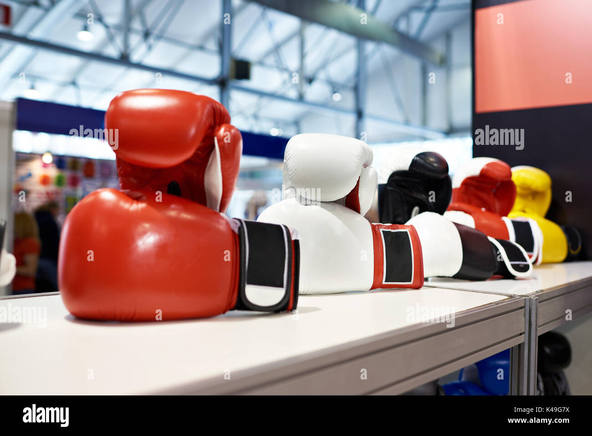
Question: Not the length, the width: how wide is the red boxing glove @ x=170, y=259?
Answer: 14.7 cm

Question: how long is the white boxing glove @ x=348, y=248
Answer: 25.9 cm

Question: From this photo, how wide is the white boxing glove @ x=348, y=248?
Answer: 12.1 cm

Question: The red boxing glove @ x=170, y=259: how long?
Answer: 28.8 cm

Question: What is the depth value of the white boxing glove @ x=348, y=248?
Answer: 103.7 cm

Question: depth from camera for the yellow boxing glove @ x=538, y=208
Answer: 155.0 cm

